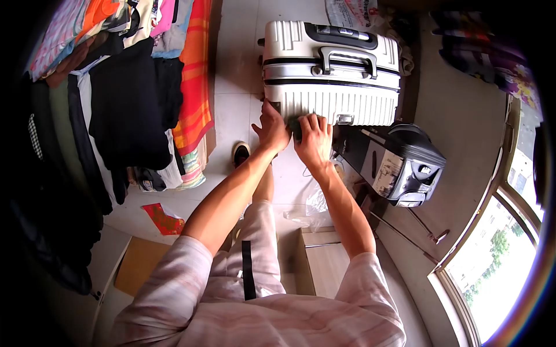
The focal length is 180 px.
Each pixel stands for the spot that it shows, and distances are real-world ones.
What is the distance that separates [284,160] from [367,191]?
0.773 metres

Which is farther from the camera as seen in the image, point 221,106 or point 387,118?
point 221,106

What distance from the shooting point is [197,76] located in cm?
55.4

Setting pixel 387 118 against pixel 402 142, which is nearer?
pixel 387 118

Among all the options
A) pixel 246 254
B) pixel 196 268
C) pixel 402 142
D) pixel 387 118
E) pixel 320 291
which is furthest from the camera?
pixel 320 291

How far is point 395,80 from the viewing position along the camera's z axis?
15.87 inches

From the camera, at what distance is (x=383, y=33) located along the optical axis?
82.8 cm

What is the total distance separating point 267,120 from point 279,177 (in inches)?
33.92

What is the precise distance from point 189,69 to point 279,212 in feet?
3.924

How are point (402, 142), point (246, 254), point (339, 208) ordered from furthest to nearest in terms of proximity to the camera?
point (402, 142) → point (246, 254) → point (339, 208)

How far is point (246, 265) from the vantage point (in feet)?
1.552

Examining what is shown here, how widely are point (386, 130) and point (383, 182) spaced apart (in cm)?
22.0

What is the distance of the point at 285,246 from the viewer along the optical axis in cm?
149.7

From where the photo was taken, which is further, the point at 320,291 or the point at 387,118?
the point at 320,291

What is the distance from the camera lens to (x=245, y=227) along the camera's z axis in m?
0.661

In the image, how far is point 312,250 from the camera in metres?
1.256

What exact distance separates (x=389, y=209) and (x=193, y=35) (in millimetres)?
1796

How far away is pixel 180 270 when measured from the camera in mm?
185

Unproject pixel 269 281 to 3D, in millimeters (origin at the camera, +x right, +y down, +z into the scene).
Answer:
(-28, 377, 497)

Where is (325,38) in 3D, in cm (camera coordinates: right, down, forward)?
(11.9, -32.1, 34.4)

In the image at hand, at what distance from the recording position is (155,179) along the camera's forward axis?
0.539m

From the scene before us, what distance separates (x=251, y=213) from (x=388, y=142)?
638 millimetres

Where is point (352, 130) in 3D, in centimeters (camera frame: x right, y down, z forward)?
(38.9, -19.2, 84.8)
